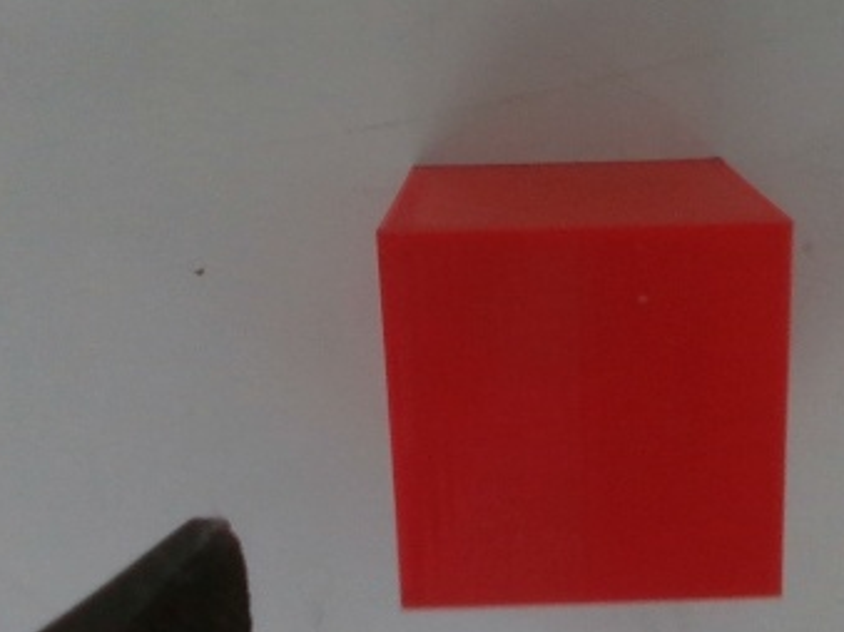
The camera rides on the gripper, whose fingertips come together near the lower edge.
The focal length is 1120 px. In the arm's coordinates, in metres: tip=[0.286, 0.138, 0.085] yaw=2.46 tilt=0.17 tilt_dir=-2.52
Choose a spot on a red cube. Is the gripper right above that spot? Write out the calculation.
Red cube: pixel (586, 279)
Going straight down, the gripper lands at: (570, 562)
Gap right in the image: about 0.002 m
Gap up in the image: about 0.034 m
Image right, in the arm's axes = (cos(yaw), sin(yaw)) = (cos(2.46), sin(2.46)) = (-0.777, 0.630)
Image up, in the arm's axes = (-sin(yaw), cos(yaw)) = (-0.630, -0.777)
Move = gap right * image right + gap up * image up = 0.002 * (-0.777, 0.630) + 0.034 * (-0.630, -0.777) = (-0.023, -0.025) m
Target = tip + move = (0.286, 0.138) + (-0.023, -0.025) = (0.263, 0.113) m
Length of the move = sqrt((-0.023)^2 + (-0.025)^2) = 0.034 m
Lined up (within 0.02 m)? 0.034 >= 0.02, so no
